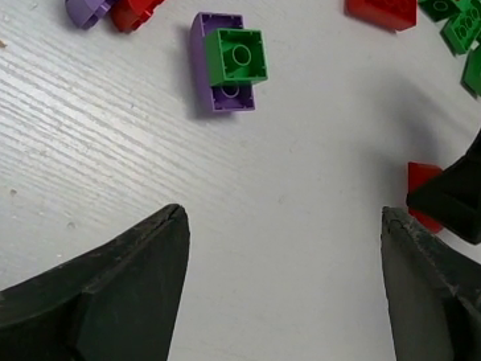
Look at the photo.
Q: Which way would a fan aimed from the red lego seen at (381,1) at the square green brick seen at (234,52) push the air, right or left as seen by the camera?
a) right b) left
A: b) left
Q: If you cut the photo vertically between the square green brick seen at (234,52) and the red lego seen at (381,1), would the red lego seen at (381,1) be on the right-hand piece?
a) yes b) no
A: a) yes
